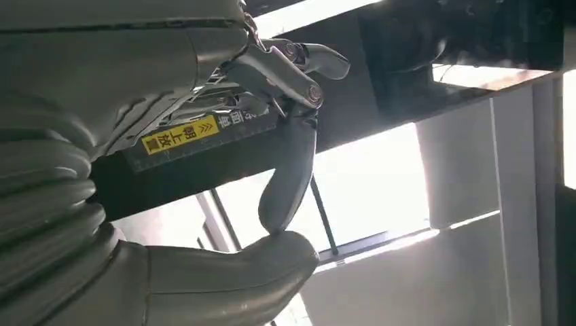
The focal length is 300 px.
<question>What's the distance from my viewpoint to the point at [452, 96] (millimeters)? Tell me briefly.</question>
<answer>364 mm.</answer>
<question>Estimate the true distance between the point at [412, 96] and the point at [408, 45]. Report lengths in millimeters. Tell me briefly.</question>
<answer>About 59 mm.</answer>
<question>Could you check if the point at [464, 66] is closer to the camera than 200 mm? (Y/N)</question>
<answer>N</answer>
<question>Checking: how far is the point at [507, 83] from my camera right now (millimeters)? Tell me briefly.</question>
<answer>Estimated at 371 mm.</answer>
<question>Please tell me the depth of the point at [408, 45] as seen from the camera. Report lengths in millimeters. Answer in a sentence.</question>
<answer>I'd estimate 342 mm.</answer>
